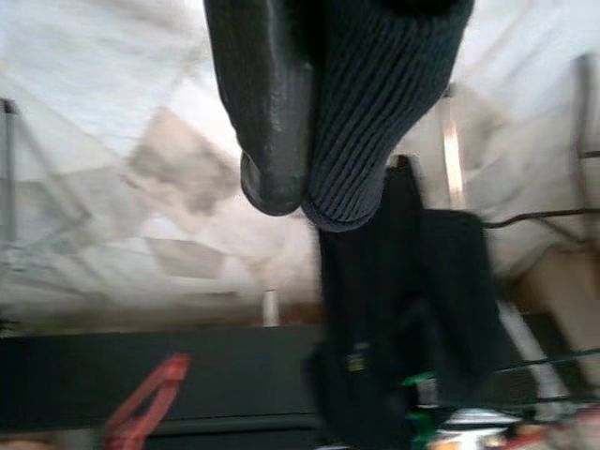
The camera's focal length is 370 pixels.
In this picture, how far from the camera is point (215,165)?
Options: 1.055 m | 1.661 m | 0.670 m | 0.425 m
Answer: 1.055 m
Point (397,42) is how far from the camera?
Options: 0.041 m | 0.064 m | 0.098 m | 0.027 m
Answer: 0.064 m
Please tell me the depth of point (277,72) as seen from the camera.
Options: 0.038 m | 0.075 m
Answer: 0.075 m
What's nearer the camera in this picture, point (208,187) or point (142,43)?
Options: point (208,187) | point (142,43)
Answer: point (142,43)
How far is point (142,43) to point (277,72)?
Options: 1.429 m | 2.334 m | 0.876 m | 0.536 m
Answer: 0.876 m
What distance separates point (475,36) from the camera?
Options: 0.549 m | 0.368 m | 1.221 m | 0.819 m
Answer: 0.819 m
